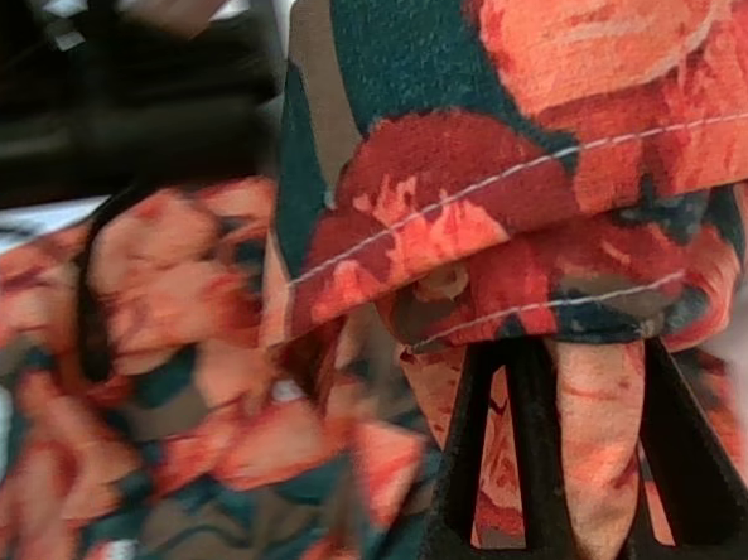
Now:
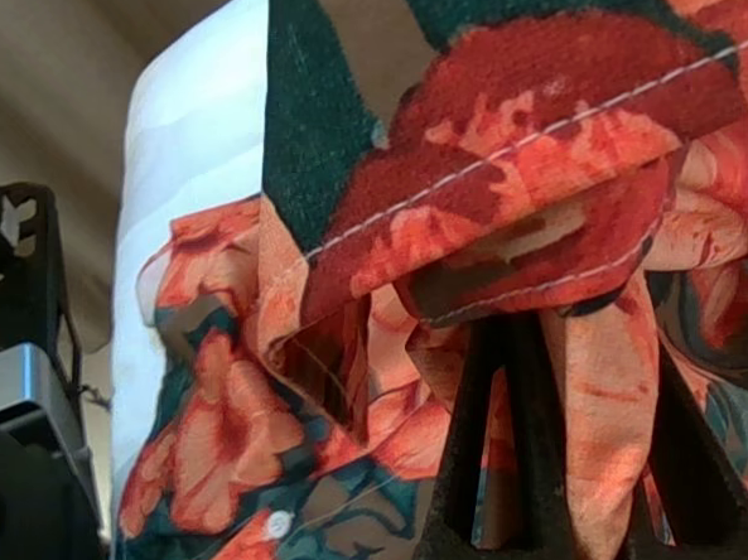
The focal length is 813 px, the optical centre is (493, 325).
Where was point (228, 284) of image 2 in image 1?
[38, 322]
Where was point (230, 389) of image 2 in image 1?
[53, 425]
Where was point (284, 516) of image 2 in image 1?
[126, 544]
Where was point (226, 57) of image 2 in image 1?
hidden
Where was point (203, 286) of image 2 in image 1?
[16, 326]
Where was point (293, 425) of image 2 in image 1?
[128, 452]
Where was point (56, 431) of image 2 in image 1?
out of view
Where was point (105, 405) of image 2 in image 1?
out of view
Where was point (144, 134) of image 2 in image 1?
out of view
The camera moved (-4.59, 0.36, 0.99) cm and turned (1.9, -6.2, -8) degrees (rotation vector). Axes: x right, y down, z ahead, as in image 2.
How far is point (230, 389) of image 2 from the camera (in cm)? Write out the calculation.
Same point in image 1: (53, 425)
Lens distortion: small
With the camera's turn undone = (53, 425) rotated by (-1.9, 6.2, 8) degrees = (149, 393)
Shift in x = 149 − 230 = -81 px
Pixels from centre = 149 − 493 = -344 px
Depth = (focal length × move right − pixels from centre × move ahead) / shift = (813 × (-4.59) − (-344) × 0.99) / (-81) = (-3731.67 − (-340.56)) / (-81) = -3391.11 / (-81) = 41.9 cm
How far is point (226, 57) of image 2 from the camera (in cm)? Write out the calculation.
Same point in image 1: hidden, so can't triangulate
Estimated depth ≈ 68.6 cm
